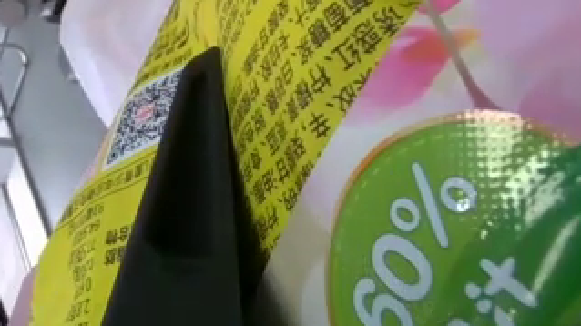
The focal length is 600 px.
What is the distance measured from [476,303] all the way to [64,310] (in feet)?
0.281

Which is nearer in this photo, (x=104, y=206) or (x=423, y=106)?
(x=423, y=106)

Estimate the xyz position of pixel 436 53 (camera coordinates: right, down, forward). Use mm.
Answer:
(16, -12, 68)

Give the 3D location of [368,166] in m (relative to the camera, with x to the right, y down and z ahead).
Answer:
(0.009, 0.000, 0.071)

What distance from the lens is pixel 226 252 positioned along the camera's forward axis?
0.083 m

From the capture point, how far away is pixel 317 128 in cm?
8.4

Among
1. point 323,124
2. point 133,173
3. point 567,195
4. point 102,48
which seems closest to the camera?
point 567,195

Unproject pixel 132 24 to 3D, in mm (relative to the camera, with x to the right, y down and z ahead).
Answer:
(-74, -64, 264)

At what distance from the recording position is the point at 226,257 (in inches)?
3.23

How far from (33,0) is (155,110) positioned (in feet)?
5.581

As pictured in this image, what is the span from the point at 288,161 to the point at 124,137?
0.054 m

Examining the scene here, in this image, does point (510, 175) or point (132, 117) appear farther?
point (132, 117)

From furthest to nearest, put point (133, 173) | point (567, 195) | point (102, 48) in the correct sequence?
1. point (102, 48)
2. point (133, 173)
3. point (567, 195)

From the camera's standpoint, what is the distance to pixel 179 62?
12.3cm

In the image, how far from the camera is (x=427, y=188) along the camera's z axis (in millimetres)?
66

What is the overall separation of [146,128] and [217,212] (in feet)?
0.136

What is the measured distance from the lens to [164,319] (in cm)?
7.4

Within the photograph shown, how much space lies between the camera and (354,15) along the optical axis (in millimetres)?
85

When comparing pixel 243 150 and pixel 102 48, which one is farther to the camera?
pixel 102 48

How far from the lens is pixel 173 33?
0.433ft

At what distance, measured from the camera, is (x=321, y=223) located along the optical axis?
0.247ft

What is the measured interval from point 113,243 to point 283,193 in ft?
0.142
